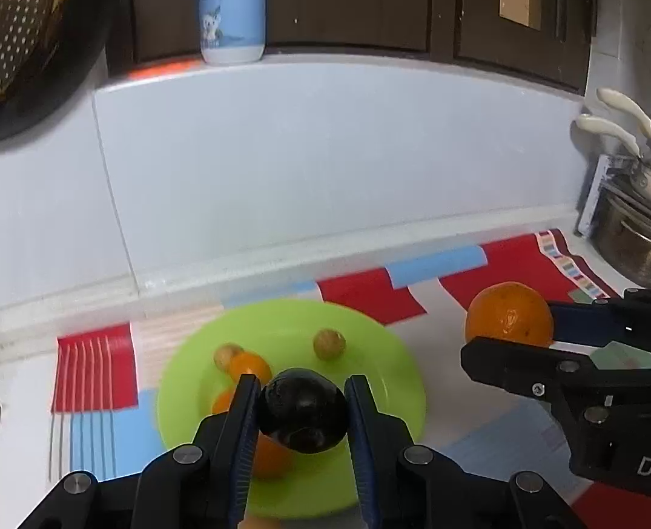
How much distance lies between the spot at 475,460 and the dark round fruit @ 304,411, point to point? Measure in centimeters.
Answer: Looks like 22.7cm.
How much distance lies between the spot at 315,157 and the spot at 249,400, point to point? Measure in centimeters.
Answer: Looks like 28.8cm.
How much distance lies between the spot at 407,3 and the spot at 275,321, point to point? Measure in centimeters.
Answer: Looks like 39.2cm.
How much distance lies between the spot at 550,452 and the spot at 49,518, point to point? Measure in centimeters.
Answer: Looks like 33.8cm.
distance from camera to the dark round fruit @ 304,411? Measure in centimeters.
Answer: It's about 9.6cm away.
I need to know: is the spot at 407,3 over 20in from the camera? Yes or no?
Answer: no
